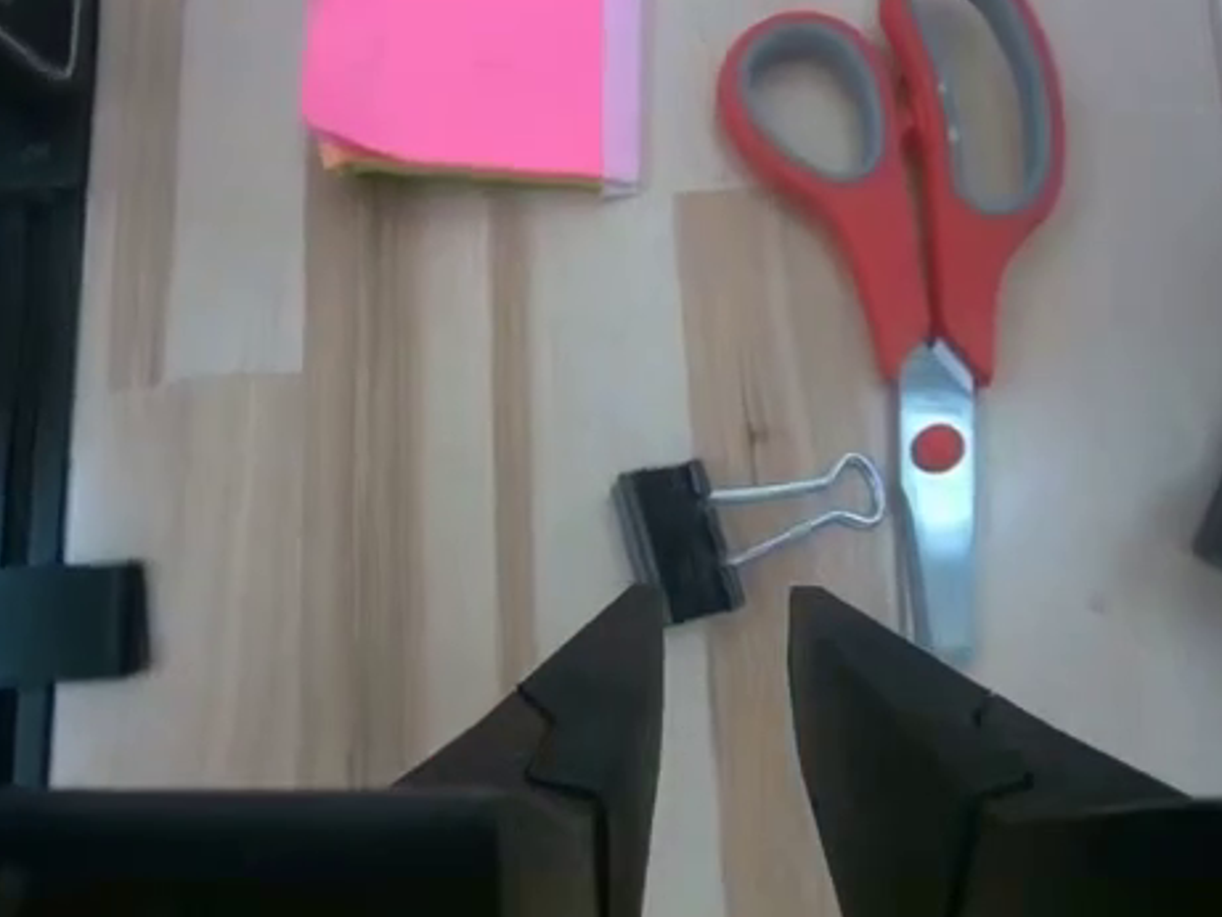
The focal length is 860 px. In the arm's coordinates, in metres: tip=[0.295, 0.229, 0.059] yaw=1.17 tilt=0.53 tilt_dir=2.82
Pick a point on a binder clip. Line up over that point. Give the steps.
Binder clip: at (706, 526)
Going straight down, the gripper lands at: (712, 618)
Offset right in the picture ≈ -0.002 m
Offset up in the picture ≈ 0.020 m
Picture right, in the arm's axes = (cos(yaw), sin(yaw)) = (cos(1.17), sin(1.17)) = (0.390, 0.921)
Picture up, in the arm's axes = (-sin(yaw), cos(yaw)) = (-0.921, 0.390)
Move = offset right × picture right + offset up × picture up = -0.002 × (0.390, 0.921) + 0.020 × (-0.921, 0.390) = (-0.019, 0.006) m
Target = tip + move = (0.295, 0.229) + (-0.019, 0.006) = (0.276, 0.235) m
Length of the move = √((-0.019)² + 0.006²) = 0.01992 m
Lined up before moving (within 0.02 m)? 0.01992 < 0.02, so yes
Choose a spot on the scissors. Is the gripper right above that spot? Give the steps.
Scissors: at (923, 239)
Going straight down, the gripper lands at: (712, 618)
Offset right in the picture ≈ 0.049 m
Offset up in the picture ≈ 0.086 m
Picture right, in the arm's axes = (cos(yaw), sin(yaw)) = (cos(1.17), sin(1.17)) = (0.390, 0.921)
Picture up, in the arm's axes = (-sin(yaw), cos(yaw)) = (-0.921, 0.390)
Move = offset right × picture right + offset up × picture up = 0.049 × (0.390, 0.921) + 0.086 × (-0.921, 0.390) = (-0.060, 0.079) m
Target = tip + move = (0.295, 0.229) + (-0.060, 0.079) = (0.235, 0.308) m
Length of the move = √((-0.060)² + 0.079²) = 0.099 m
Lined up (within 0.02 m)? 0.099 ≥ 0.02, so no
